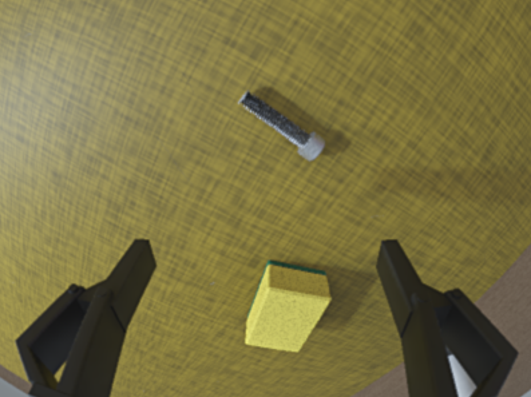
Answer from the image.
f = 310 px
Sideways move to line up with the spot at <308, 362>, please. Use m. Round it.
Something like 0.04 m to the right.
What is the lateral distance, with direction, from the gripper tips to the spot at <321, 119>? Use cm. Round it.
About 4 cm to the right, I think.
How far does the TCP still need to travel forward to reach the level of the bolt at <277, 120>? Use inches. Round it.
Approx. 3 in.
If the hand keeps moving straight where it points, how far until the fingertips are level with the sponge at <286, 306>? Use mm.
Estimated 65 mm.
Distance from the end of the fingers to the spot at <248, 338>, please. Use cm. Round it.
Around 17 cm to the spot at <248, 338>.
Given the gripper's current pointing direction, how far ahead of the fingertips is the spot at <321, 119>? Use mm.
Looks like 103 mm.
